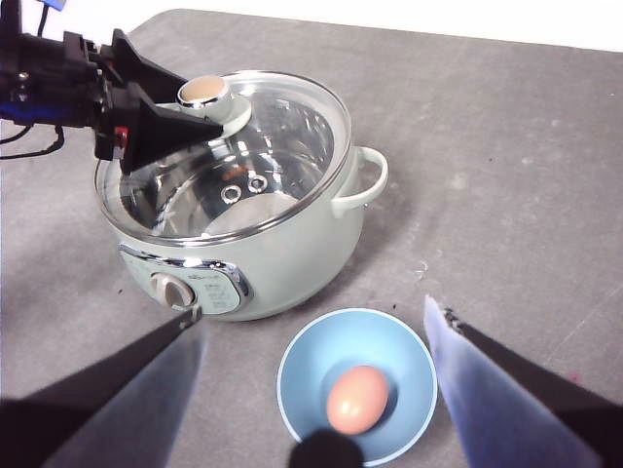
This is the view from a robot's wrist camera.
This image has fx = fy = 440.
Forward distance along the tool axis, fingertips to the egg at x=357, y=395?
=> around 15.6 cm
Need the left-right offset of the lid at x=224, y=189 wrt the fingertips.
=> left: 10.4 cm
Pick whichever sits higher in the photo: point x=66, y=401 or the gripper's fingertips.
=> the gripper's fingertips
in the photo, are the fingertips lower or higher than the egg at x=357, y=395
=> higher
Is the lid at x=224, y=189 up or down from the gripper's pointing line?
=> down
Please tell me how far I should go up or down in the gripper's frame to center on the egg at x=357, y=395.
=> down: 16.8 cm
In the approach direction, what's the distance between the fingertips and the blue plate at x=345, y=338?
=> around 20.7 cm
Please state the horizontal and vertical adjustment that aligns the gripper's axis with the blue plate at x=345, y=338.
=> right: 2.3 cm, down: 15.2 cm
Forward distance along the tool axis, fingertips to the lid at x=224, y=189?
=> around 35.6 cm
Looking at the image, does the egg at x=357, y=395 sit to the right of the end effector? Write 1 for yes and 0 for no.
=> 1
